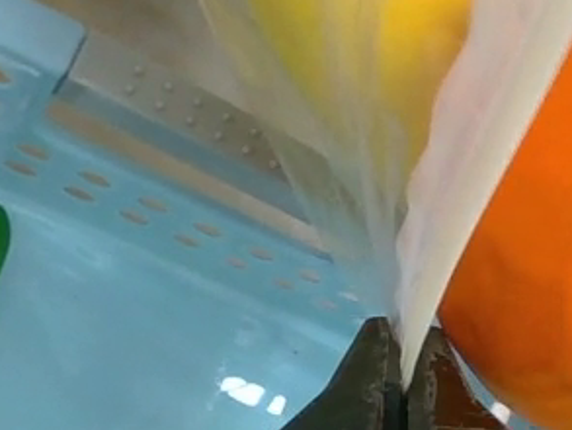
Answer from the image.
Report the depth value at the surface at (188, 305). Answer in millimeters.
Around 248 millimeters.

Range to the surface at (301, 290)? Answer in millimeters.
It's 240 millimeters away.

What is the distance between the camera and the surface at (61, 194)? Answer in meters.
I'd estimate 0.223 meters.

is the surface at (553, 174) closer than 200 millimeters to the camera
Yep.

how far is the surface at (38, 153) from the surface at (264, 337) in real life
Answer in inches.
That's roughly 3.5 inches.

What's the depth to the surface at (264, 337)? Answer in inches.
The depth is 10.1 inches.

